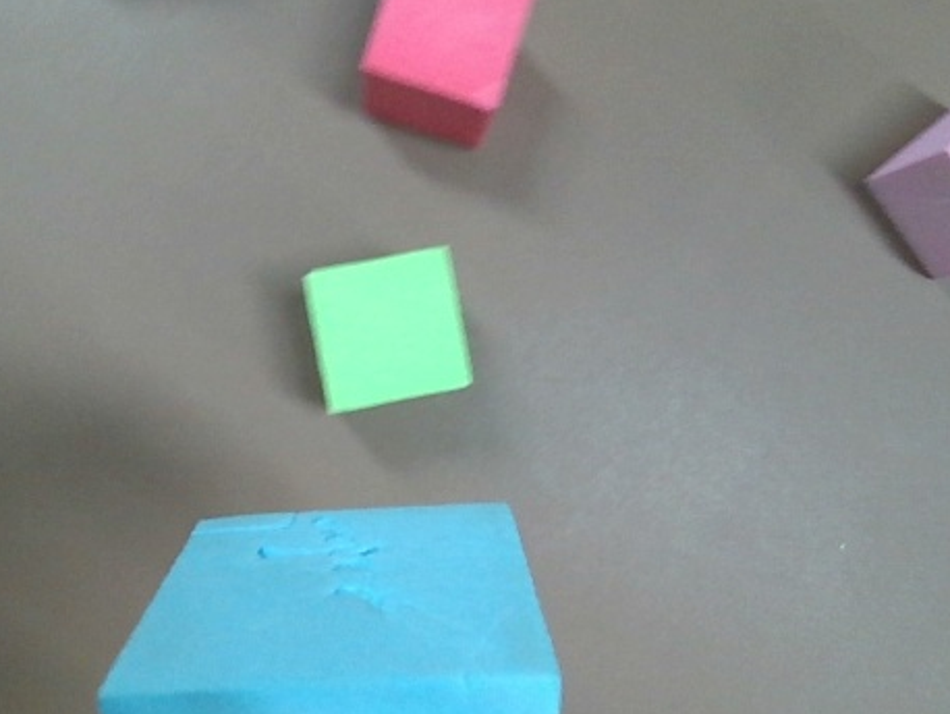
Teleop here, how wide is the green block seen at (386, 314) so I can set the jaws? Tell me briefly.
I'd estimate 6.2 centimetres.
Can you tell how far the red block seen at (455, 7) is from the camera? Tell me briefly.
About 33.7 centimetres from the camera.
